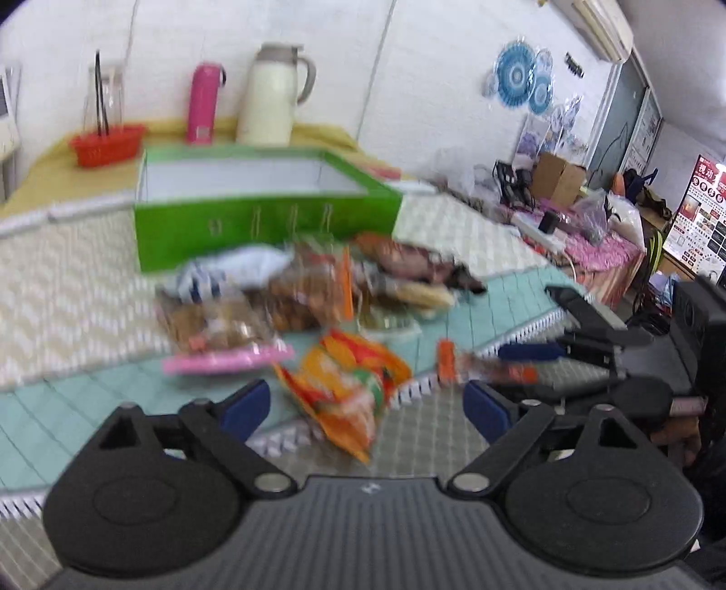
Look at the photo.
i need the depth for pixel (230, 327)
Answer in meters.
0.189 m
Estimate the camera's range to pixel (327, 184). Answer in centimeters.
48.6 cm
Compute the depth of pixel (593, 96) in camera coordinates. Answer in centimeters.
144.9 cm
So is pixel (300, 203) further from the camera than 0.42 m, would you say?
no
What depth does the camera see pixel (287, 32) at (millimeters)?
606 mm
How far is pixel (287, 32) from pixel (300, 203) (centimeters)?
65.3 cm
